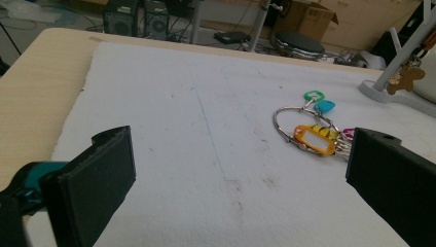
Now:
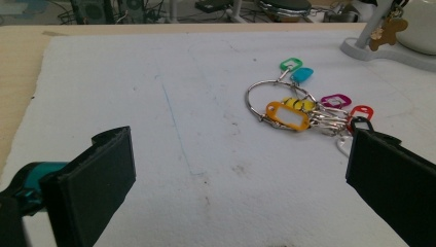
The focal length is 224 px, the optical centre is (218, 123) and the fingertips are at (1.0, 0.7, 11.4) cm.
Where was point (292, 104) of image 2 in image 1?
[318, 130]
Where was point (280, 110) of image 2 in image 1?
[307, 134]
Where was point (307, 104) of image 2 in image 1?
[332, 132]
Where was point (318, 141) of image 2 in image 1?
[341, 168]
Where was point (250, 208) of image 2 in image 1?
[280, 219]
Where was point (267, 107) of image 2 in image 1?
[295, 129]
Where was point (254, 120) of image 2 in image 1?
[282, 140]
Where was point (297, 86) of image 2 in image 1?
[321, 116]
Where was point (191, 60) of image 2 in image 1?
[224, 79]
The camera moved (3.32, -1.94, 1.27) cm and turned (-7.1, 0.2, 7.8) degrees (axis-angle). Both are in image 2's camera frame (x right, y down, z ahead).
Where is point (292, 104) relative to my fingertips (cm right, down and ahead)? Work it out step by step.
In image 1: (318, 130)
Lens distortion: small
Corrected for the turn = (318, 130) rotated by (7.1, -0.2, -7.8) degrees = (316, 89)
Parallax in x = 316 − 292 = 24 px
Pixels from centre = 316 − 218 = 98 px
Depth = (focal length × move right − pixels from centre × move ahead) ÷ parallax = (224 × 3.32 − 98 × 1.27) ÷ 24 = (743.68 − 124.46) ÷ 24 = 619.22 ÷ 24 = 25.8 cm
Right of the camera = (x − centre x) × depth ÷ focal length = (292 − 218) × 25.8 ÷ 224 = 8.5 cm
Down from the camera = (y − centre y) × depth ÷ focal length = (104 − 123) × 25.8 ÷ 224 = -2.2 cm
From the fingertips = (right, down, depth) − fingertips = (8.5, -2.2, 25.8) − (1.0, 0.7, 11.4) = (7.5, -2.9, 14.4) cm
Between the fingers? no
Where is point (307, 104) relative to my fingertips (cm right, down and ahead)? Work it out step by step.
In image 1: (332, 132)
Lens distortion: small
Corrected for the turn = (332, 132) rotated by (7.1, -0.2, -7.8) degrees = (330, 89)
Parallax in x = 330 − 307 = 23 px
Pixels from centre = 330 − 218 = 112 px
Depth = (focal length × move right − pixels from centre × move ahead) ÷ parallax = (224 × 3.32 − 112 × 1.27) ÷ 23 = (743.68 − 142.24) ÷ 23 = 601.44 ÷ 23 = 26.1 cm
Right of the camera ≈ 10.6 cm
Down from the camera ≈ -2.2 cm
From the fingertips = (right, down, depth) − fingertips = (10.6, -2.2, 26.1) − (1.0, 0.7, 11.4) = (9.6, -2.9, 14.7) cm
Between the fingers? no
